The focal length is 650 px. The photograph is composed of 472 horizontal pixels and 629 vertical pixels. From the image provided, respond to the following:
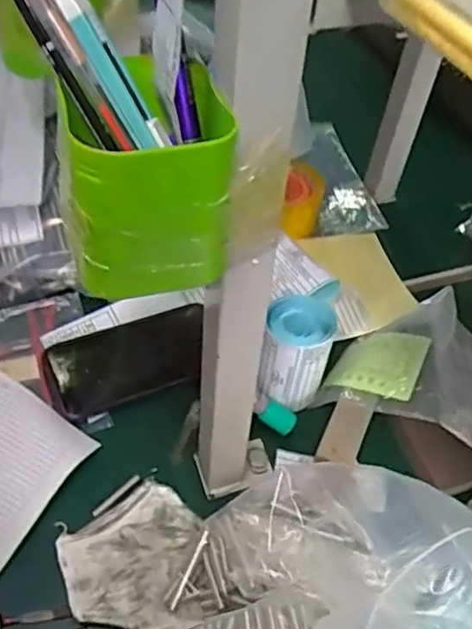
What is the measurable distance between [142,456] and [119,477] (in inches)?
1.05

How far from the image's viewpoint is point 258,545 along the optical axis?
0.474 meters

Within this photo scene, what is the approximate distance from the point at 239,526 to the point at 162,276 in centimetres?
26.2

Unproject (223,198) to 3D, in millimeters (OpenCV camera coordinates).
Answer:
(-5, -49, 274)

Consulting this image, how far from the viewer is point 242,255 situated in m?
0.328

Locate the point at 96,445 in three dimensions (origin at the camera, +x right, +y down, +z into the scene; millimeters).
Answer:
(-120, 112, 567)

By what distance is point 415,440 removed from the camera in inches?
21.77

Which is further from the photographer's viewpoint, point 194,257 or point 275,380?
point 275,380

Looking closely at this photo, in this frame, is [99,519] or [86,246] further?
[99,519]

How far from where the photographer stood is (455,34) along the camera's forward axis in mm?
165

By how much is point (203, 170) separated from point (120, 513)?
1.165 feet

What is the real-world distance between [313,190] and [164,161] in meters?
0.526

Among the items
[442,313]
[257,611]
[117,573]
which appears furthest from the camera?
[442,313]

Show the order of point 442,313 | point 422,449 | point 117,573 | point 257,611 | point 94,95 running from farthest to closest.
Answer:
point 442,313 > point 422,449 > point 117,573 > point 257,611 > point 94,95

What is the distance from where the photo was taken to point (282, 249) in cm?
69.4

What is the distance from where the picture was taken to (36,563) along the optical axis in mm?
495

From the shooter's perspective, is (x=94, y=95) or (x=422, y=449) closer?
(x=94, y=95)

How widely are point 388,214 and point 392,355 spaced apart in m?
0.314

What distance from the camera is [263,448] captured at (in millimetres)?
586

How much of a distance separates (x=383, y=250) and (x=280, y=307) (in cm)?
29.0

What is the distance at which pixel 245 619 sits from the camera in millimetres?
400

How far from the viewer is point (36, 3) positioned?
0.250 m

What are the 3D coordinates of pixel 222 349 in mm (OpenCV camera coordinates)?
(-8, 21, 401)
